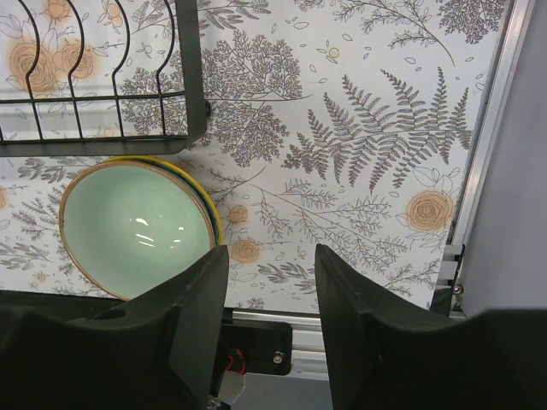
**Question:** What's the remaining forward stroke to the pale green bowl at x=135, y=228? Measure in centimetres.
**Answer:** About 8.7 cm, forward only.

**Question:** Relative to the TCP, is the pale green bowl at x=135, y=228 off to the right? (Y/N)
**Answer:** N.

